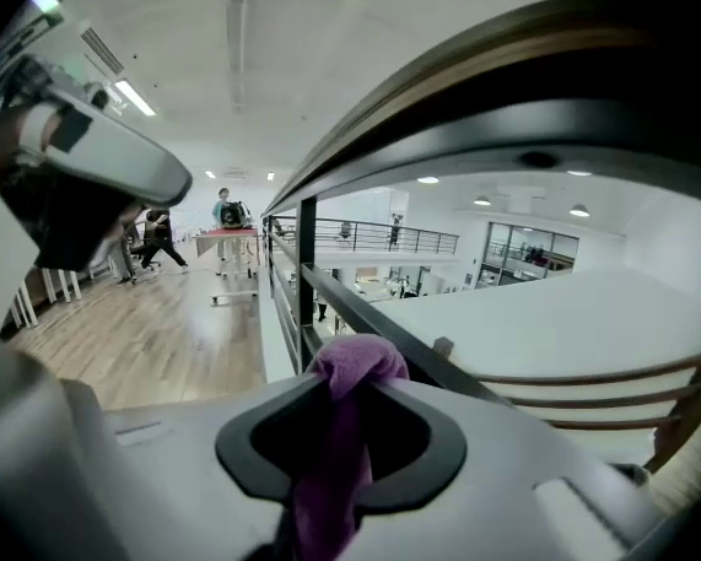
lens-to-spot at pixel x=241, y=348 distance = 1.18 m
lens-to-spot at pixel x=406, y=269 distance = 9.72 m
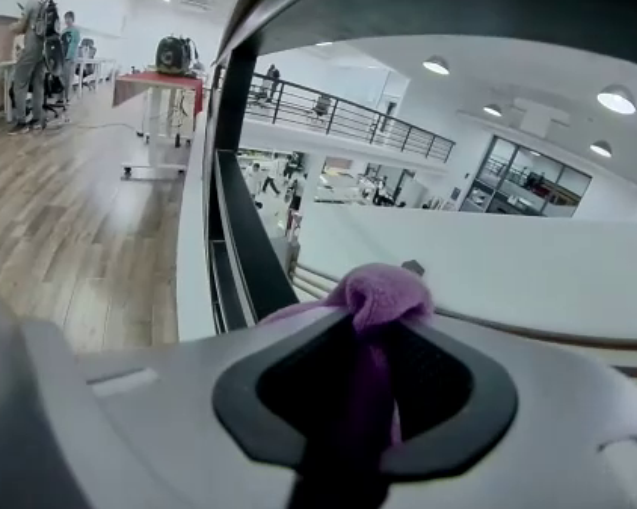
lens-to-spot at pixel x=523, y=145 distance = 4.42 m
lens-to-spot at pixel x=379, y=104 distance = 5.41 m
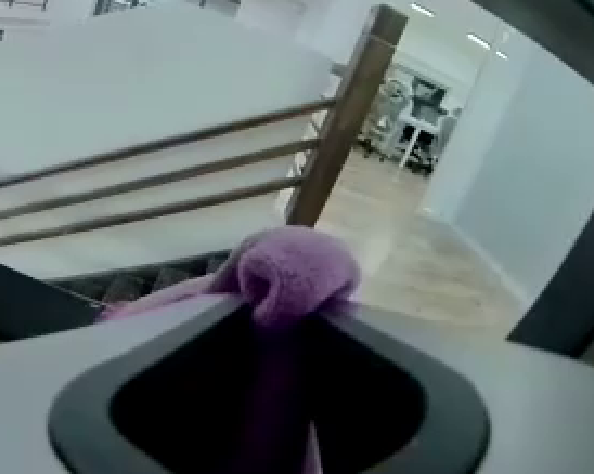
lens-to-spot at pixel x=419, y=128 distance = 4.54 m
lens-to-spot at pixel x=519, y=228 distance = 2.36 m
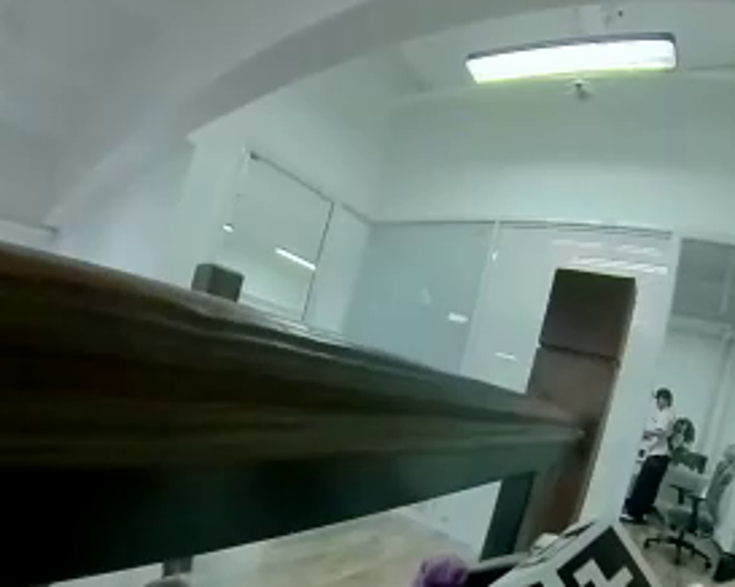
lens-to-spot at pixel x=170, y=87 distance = 2.34 m
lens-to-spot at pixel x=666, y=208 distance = 2.19 m
